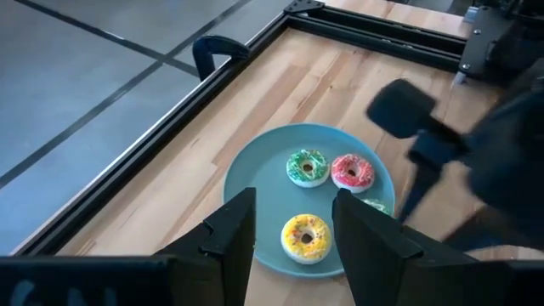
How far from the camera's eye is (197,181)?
0.341 m

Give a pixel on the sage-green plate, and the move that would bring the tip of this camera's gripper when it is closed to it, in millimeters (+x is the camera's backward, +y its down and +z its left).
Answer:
(254, 170), offset (-231, -1, 34)

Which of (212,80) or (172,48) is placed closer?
(212,80)

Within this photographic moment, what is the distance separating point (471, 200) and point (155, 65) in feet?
7.518

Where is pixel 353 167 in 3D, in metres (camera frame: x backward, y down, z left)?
(-0.325, 0.014, -0.094)

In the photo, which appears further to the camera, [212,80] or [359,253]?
[212,80]

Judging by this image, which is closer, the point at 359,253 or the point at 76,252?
the point at 359,253

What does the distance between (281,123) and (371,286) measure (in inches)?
13.03

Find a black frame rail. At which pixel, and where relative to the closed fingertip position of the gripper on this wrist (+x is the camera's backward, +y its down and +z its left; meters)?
[254,51], offset (-0.377, -0.203, 0.044)

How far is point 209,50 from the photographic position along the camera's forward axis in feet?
1.503

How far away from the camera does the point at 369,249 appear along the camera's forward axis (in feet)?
0.243

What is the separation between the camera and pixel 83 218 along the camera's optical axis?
311 millimetres

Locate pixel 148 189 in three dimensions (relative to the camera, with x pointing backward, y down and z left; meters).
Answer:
(-0.337, 0.041, 0.154)

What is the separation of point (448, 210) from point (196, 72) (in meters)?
2.018

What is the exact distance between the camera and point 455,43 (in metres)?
0.463

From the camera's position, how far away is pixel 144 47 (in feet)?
7.567

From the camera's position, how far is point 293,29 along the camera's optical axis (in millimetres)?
549

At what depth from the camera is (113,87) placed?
78.84 inches

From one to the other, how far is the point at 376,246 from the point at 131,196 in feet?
1.080
